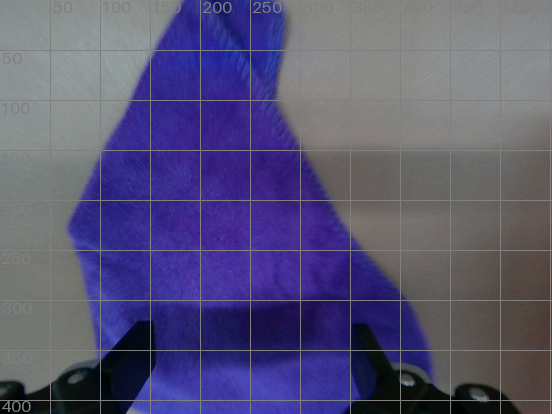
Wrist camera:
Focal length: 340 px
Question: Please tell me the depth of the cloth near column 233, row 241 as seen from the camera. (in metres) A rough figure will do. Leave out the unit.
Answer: 0.17

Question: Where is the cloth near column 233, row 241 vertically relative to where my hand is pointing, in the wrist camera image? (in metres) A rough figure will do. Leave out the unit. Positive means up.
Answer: +0.04

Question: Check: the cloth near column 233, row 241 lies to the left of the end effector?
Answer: Yes

